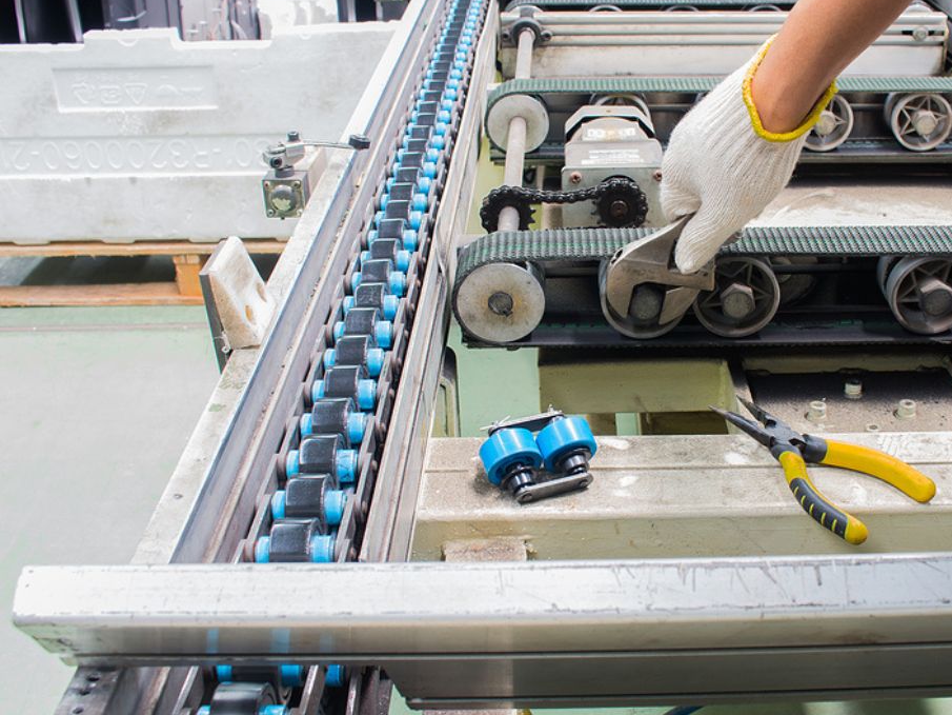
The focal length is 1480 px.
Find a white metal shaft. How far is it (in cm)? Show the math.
Pixel: (518, 135)
Endpoints: (508, 227), (527, 27)
Size in pixels = √((527 - 508)² + (227 - 27)²) = 201 px
True size ≈ 20.9 cm
Distance from the camera = focal length · true size / size in pixels = 1480 · 20.9 / 201 = 153.9 cm
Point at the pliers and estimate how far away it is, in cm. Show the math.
Pixel: (826, 455)
Endpoints: (711, 409), (929, 499)
Size in pixels = √((929 - 711)² + (499 - 409)²) = 236 px
True size ≈ 16.9 cm
Distance from the camera = focal length · true size / size in pixels = 1480 · 16.9 / 236 = 106.0 cm
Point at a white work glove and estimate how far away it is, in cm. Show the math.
Pixel: (725, 165)
Endpoints: (676, 263), (769, 41)
Size in pixels = √((769 - 676)² + (263 - 41)²) = 241 px
True size ≈ 16.6 cm
Distance from the camera = focal length · true size / size in pixels = 1480 · 16.6 / 241 = 101.9 cm
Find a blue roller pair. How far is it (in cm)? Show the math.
Pixel: (287, 675)
Endpoints: (216, 674), (345, 676)
Size in pixels = √((345 - 216)² + (676 - 674)²) = 129 px
True size ≈ 7.7 cm
Distance from the camera = focal length · true size / size in pixels = 1480 · 7.7 / 129 = 88.3 cm
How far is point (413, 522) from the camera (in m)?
1.041
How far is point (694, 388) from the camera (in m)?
1.319
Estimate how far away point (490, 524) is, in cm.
103.8
